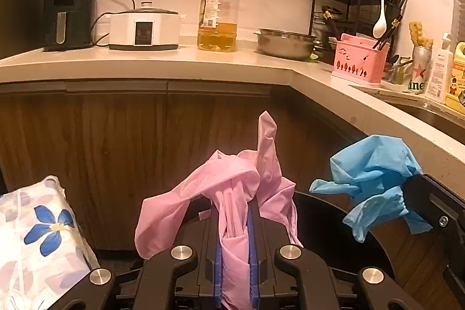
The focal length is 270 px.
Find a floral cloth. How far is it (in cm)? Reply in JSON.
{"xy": [21, 242], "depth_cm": 24.6}
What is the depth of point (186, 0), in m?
1.089
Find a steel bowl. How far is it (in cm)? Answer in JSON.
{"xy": [286, 42], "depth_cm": 102.7}
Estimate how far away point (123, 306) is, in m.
0.063
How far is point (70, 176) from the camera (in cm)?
71.8
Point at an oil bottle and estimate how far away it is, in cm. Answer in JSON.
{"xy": [218, 14], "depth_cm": 94.5}
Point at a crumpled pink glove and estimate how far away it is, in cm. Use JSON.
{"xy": [234, 181], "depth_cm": 10.5}
